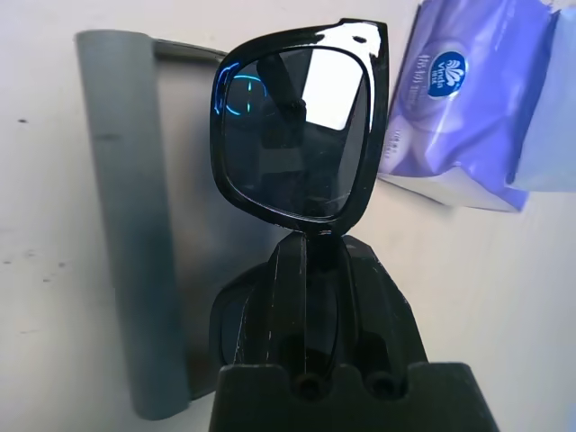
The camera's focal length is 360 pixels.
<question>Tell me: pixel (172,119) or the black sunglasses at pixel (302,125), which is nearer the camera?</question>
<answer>The black sunglasses at pixel (302,125).</answer>
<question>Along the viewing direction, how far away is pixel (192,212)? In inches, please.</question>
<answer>6.3 inches.</answer>
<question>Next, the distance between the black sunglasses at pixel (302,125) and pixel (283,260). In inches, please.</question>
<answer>1.6 inches.</answer>
